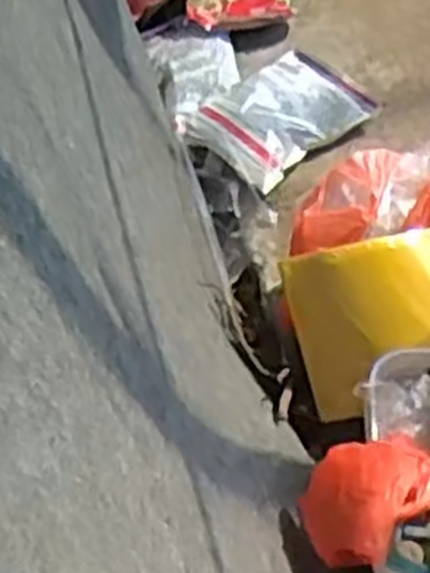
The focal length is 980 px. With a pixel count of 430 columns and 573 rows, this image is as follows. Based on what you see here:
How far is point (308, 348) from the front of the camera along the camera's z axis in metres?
1.13

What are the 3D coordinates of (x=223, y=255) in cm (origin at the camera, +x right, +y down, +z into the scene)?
(1.3, -4.2, 133.8)

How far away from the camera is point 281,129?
137.8 centimetres

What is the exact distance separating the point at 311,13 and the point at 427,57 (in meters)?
0.21

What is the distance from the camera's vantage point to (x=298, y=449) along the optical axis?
112.5cm

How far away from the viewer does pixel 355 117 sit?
54.39 inches

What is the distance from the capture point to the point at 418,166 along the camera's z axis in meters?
1.11

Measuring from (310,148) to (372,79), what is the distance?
0.17 meters

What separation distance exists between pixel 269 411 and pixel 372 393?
0.713 ft

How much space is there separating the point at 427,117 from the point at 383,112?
2.50 inches

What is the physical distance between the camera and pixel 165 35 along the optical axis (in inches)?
60.06

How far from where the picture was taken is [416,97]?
4.682ft

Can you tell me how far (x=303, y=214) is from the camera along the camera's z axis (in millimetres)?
1134

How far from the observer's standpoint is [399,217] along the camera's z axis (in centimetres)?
108.1

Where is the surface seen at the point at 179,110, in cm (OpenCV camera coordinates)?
(-5.1, -26.0, 144.2)

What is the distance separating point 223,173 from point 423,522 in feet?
2.07

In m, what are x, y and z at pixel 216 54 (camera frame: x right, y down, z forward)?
(0.003, -0.351, 1.478)
